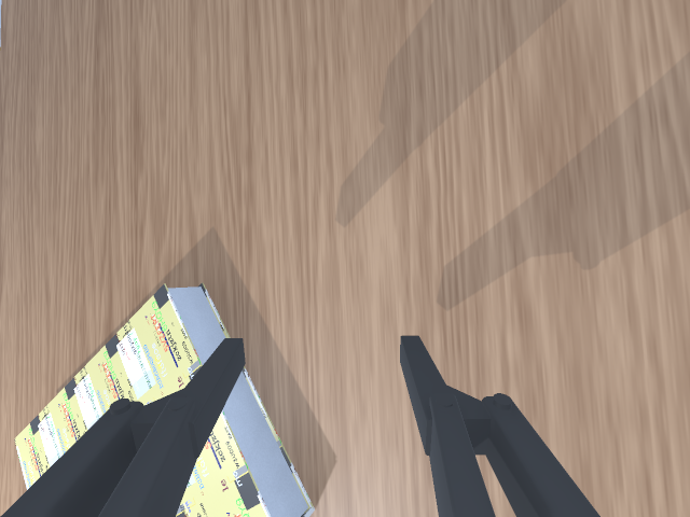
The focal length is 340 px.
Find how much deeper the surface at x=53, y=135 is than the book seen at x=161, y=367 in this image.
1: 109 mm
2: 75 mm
1
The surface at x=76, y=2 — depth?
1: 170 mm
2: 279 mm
2
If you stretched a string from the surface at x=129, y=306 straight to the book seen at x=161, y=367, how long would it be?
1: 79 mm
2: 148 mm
1
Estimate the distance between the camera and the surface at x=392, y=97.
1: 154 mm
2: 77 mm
1
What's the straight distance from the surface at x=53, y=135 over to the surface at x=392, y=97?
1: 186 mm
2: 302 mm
2
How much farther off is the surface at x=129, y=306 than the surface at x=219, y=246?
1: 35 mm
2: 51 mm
1
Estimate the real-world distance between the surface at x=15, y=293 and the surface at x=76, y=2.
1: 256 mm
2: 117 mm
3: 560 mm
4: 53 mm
1
